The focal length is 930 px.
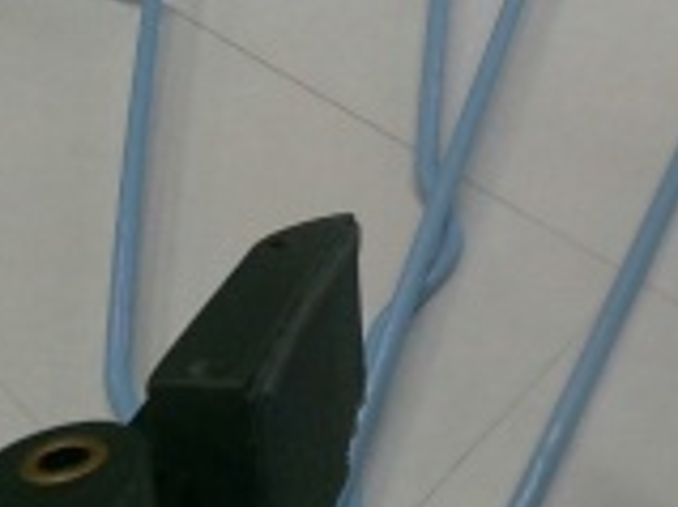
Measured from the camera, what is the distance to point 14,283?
0.215 meters

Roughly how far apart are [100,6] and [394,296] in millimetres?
142

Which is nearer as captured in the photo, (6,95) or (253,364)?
(253,364)

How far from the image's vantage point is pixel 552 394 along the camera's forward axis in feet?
0.529

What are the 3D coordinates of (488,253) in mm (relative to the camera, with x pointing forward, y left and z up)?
(184, -30, 0)

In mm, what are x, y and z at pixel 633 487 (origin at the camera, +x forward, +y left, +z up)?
(147, -48, -39)

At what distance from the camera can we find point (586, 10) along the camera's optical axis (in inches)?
8.70

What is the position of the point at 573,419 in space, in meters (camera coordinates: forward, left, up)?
(0.156, -0.041, -0.029)

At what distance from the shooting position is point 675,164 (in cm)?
18.4

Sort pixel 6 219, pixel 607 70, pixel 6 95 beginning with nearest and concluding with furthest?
pixel 607 70
pixel 6 219
pixel 6 95

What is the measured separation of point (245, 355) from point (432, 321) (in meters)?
0.107

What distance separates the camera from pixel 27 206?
22.9cm

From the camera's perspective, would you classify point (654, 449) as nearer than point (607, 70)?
Yes

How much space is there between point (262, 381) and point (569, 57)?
0.535ft

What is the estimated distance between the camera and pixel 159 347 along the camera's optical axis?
0.633 feet

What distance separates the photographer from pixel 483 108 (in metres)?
0.209

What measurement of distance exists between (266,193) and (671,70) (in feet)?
0.313

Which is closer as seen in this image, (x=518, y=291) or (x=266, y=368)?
(x=266, y=368)

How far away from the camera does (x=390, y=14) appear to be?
0.239m

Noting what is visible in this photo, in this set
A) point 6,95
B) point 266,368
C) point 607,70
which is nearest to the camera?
point 266,368

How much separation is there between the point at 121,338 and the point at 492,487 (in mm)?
81

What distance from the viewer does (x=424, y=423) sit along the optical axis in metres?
0.165

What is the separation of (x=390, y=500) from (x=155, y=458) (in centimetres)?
9.2
